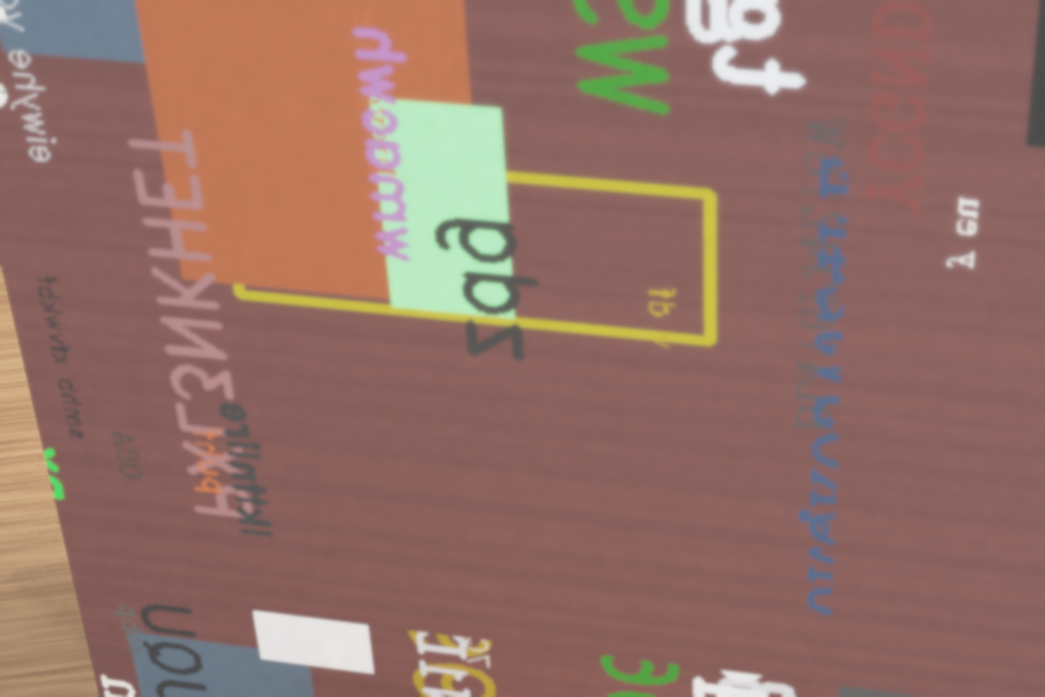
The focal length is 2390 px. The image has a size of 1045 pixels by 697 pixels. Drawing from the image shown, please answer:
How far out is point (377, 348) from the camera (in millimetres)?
236

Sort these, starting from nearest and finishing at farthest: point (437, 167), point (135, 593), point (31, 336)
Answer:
point (437, 167), point (31, 336), point (135, 593)

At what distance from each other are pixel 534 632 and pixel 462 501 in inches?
0.75

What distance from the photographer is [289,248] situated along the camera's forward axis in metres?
0.231

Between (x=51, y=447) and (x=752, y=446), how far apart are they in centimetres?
7.6

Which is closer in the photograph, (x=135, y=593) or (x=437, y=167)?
(x=437, y=167)

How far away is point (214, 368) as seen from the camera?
24.3cm

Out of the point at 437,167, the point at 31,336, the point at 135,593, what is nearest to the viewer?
the point at 437,167

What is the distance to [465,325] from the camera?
23.2 cm

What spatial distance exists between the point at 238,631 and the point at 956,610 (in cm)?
8.0

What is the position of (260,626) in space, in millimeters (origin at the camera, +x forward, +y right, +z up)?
(265, -29, -31)

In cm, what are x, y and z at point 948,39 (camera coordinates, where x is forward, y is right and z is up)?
(20.1, 3.6, 2.6)

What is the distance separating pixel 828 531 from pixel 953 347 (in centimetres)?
2.7

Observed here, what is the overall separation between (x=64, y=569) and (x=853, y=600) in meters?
0.178

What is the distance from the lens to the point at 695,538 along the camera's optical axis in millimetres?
242

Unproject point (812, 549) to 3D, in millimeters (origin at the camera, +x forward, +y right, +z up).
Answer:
(240, 29, -20)

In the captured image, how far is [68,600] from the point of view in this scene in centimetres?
37.9

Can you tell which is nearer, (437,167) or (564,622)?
(437,167)

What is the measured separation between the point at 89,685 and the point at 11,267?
137 mm

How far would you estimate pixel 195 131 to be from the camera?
0.738 ft

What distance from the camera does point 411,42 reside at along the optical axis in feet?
0.699

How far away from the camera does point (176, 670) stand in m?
0.273
